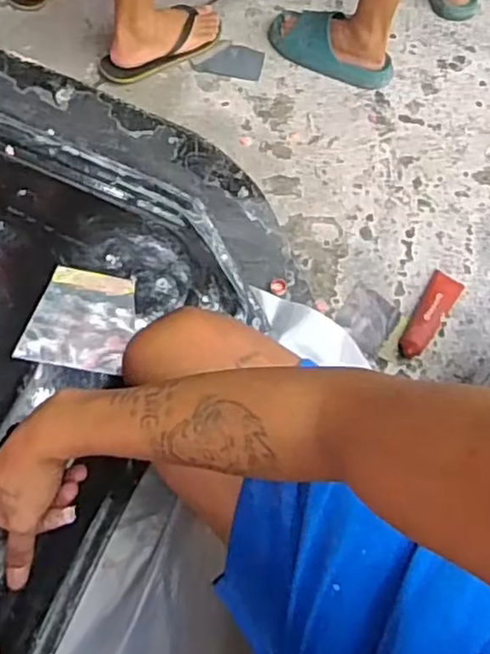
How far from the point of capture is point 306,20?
1.235 metres

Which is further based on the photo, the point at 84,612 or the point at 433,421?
the point at 84,612

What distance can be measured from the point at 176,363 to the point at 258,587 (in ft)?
0.601

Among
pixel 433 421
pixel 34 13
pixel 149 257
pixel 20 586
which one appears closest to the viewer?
pixel 433 421

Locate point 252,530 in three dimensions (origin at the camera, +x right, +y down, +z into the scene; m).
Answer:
(0.005, 0.151, 0.552)

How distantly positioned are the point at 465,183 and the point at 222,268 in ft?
1.968

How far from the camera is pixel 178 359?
58.1cm

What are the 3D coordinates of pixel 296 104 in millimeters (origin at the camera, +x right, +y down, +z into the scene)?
(98, -422, 1198)

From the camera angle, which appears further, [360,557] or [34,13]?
[34,13]

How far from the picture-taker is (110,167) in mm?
741

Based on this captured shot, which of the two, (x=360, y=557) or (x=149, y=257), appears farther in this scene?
(x=149, y=257)

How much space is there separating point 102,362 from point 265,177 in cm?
58.4

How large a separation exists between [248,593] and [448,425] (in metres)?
0.317

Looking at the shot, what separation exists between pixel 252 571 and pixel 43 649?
19.0cm

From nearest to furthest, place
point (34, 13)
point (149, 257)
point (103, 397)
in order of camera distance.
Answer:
point (103, 397) → point (149, 257) → point (34, 13)

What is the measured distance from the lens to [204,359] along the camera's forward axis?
0.577 m

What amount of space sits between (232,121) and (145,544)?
0.775 meters

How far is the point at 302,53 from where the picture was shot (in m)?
1.221

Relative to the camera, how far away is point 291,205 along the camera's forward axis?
110.6cm

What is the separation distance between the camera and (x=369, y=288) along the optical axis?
1051mm

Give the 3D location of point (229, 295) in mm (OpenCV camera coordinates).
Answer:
(-17, -38, 738)

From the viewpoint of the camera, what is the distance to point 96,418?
505mm

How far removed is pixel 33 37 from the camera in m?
1.260
